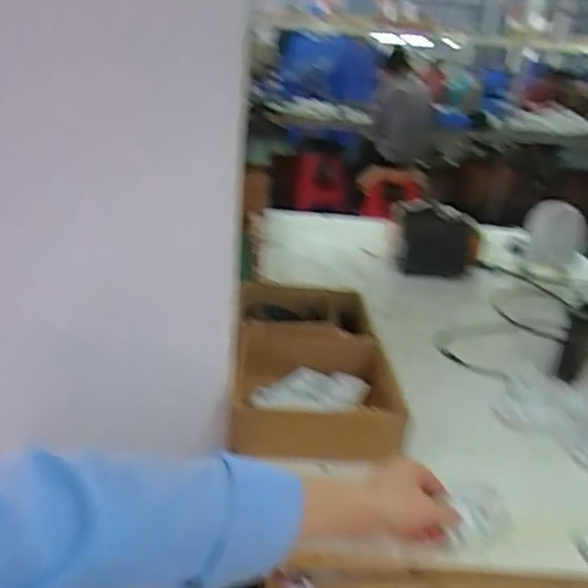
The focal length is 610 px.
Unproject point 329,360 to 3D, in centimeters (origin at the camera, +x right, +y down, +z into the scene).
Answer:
(4.9, 9.2, 84.8)

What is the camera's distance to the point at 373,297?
115.0 centimetres

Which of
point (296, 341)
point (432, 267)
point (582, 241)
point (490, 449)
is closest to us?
point (490, 449)

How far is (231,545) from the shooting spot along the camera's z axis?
43.5cm

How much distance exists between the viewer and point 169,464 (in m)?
0.449

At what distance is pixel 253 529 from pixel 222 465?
0.175 ft

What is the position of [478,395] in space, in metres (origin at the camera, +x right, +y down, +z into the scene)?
(0.261, 0.143, 0.871)

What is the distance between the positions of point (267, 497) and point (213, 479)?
43 millimetres

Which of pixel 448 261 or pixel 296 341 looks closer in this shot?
pixel 296 341

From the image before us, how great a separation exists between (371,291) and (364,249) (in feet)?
0.693

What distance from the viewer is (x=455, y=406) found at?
842mm

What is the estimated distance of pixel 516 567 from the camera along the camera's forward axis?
595 millimetres

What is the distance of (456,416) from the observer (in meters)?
0.817

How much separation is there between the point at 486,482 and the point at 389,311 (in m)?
0.447

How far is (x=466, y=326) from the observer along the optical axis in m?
1.071

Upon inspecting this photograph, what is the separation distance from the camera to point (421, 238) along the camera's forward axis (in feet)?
4.155

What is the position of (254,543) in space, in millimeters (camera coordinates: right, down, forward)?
(-28, 178, 441)

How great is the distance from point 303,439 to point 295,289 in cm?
35.5

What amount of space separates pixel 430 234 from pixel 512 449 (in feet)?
1.929

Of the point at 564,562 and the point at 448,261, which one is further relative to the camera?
the point at 448,261

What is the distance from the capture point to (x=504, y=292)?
1.252m

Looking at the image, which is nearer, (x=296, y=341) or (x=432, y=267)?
(x=296, y=341)

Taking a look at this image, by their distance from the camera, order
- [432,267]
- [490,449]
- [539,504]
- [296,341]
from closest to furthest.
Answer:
[539,504]
[490,449]
[296,341]
[432,267]
